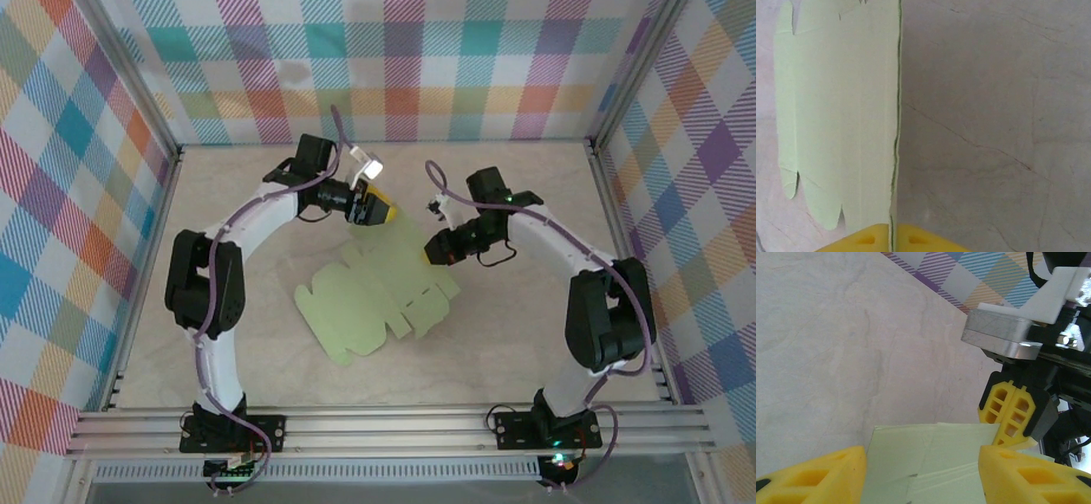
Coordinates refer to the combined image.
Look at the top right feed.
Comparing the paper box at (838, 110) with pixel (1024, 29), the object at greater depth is the paper box at (838, 110).
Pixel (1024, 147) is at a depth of 203 millimeters.
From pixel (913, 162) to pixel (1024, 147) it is 84 millimeters.
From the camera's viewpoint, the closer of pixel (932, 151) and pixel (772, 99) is pixel (932, 151).
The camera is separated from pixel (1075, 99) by 190 millimeters.
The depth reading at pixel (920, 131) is 242 millimeters.
